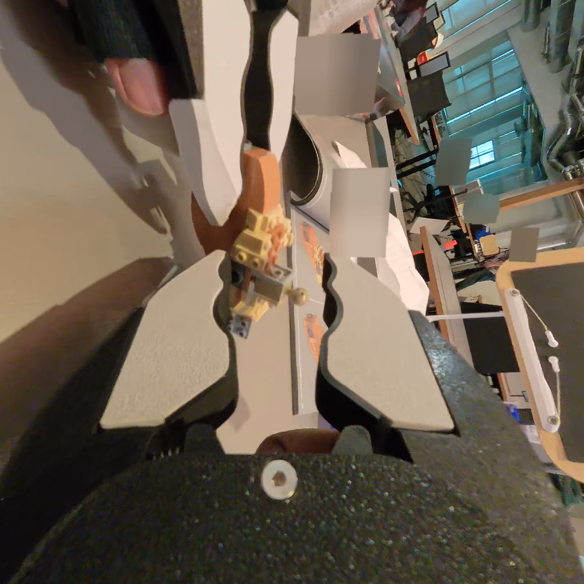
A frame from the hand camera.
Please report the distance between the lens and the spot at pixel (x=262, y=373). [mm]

208 mm

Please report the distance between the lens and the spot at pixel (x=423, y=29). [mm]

3524 mm

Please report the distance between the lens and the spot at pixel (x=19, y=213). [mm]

110 mm

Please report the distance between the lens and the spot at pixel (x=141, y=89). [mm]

99 mm

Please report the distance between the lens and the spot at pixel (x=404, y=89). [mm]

2514 mm

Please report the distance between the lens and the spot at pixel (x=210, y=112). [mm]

101 mm

